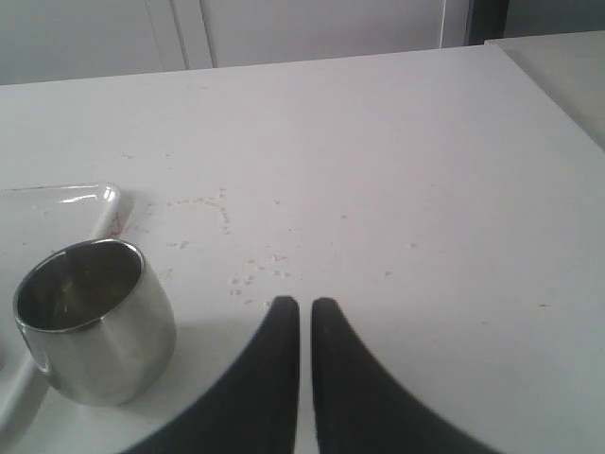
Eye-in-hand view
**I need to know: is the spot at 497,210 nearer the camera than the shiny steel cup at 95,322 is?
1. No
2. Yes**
1.

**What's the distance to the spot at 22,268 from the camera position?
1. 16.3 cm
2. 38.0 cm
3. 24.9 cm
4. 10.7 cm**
2.

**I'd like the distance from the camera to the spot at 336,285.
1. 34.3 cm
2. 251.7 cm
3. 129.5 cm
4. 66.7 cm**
1.

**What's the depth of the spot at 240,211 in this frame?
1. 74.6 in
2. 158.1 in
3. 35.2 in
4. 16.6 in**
4.

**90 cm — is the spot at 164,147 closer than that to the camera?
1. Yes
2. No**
1.

